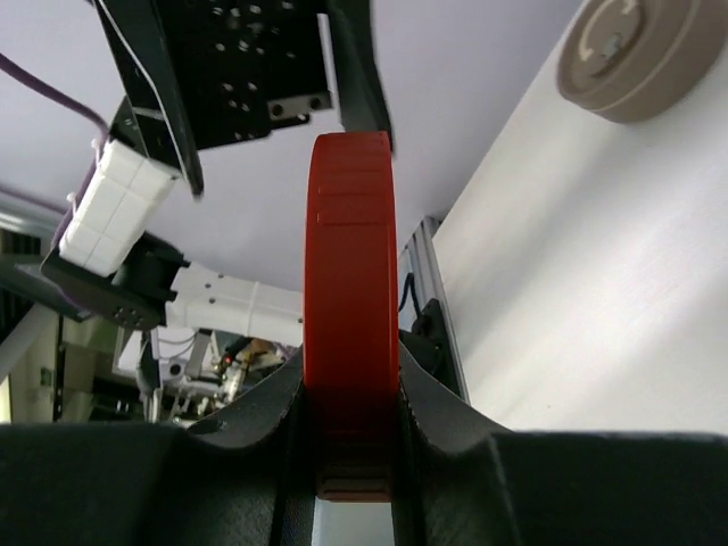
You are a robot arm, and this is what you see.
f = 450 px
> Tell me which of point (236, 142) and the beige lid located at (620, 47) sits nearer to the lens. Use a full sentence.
Between point (236, 142) and the beige lid located at (620, 47), the one that comes first in depth is point (236, 142).
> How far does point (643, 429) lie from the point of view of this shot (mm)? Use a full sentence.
From where the picture was taken, point (643, 429) is about 297 mm away.
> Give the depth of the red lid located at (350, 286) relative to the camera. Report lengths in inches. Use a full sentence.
The camera is separated from the red lid located at (350, 286) by 3.8 in.
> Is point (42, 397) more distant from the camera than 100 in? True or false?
True.
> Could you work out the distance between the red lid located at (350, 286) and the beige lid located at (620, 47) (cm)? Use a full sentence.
Taking depth into account, the red lid located at (350, 286) and the beige lid located at (620, 47) are 36.8 cm apart.
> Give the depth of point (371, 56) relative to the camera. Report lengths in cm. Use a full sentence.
Looking through the camera, point (371, 56) is about 17.4 cm away.
